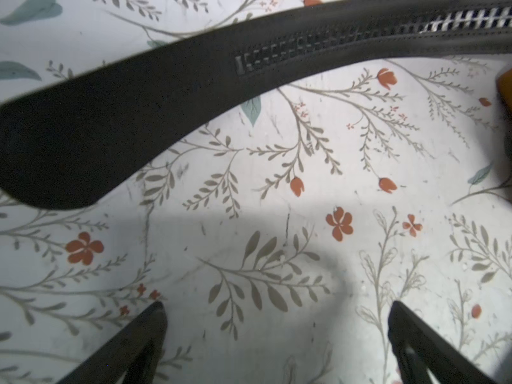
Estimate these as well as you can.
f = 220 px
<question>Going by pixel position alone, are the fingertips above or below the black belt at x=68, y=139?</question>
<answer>Below</answer>
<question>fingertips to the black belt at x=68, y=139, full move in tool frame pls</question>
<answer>3.8 inches to the left, then 2.5 inches up, then 1.5 inches forward</answer>
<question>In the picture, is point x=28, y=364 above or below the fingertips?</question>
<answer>Below</answer>
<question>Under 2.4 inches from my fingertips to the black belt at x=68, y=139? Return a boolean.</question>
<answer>False</answer>
